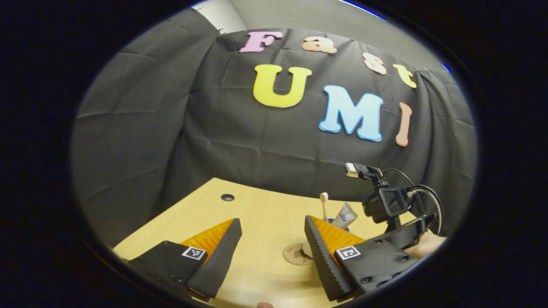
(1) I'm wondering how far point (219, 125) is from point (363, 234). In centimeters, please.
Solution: approximately 103 cm
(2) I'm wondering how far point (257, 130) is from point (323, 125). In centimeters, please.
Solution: approximately 41 cm
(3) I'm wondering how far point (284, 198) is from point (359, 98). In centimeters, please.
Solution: approximately 85 cm
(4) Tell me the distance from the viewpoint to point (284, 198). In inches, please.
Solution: approximately 26 in
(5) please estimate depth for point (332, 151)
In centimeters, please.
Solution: approximately 79 cm
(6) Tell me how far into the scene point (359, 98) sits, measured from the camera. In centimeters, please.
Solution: approximately 70 cm
